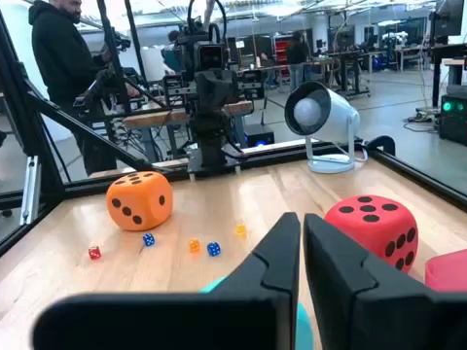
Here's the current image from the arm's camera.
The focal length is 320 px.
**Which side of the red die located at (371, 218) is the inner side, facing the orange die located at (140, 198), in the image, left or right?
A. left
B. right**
A

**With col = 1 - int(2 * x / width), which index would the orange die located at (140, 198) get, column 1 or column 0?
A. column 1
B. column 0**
A

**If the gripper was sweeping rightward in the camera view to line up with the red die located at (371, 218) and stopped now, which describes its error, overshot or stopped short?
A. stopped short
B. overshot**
A

